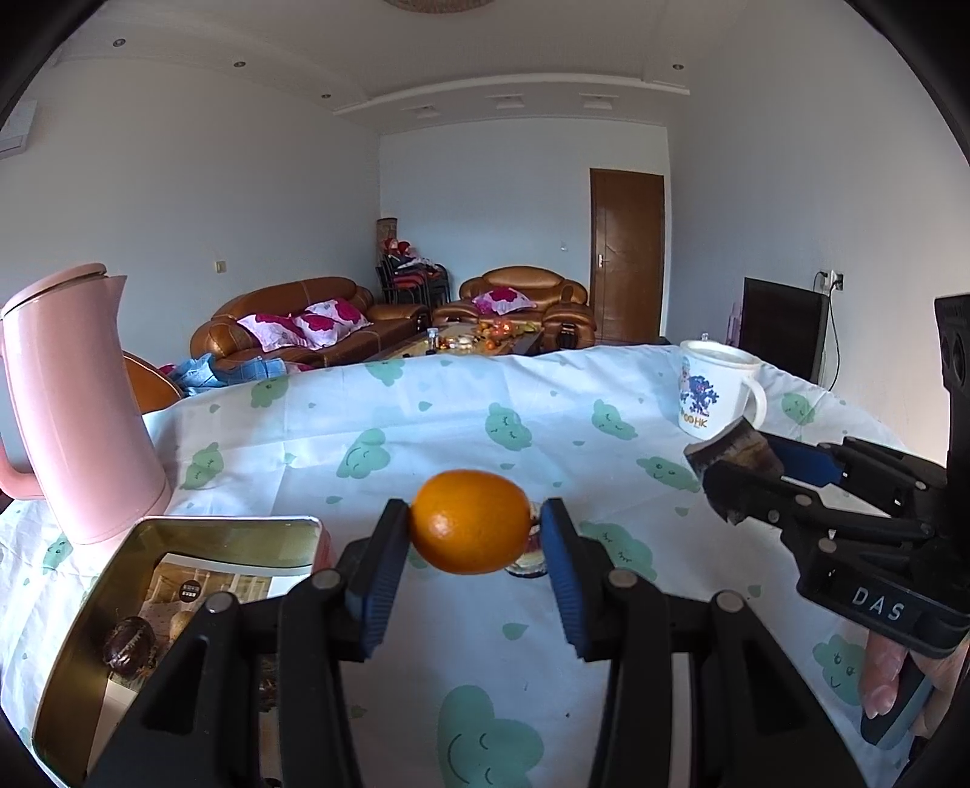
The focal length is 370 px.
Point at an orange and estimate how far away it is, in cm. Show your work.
Position in the image: (470, 518)
Edges: (410, 521), (531, 521)
Span in pixels = 531 - 410 = 121 px
True span ≈ 3.7 cm
Distance = focal length * true span / span in pixels = 370 * 3.7 / 121 = 11.3 cm
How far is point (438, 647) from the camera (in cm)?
16.1
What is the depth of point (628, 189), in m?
3.38
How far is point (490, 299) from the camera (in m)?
3.42
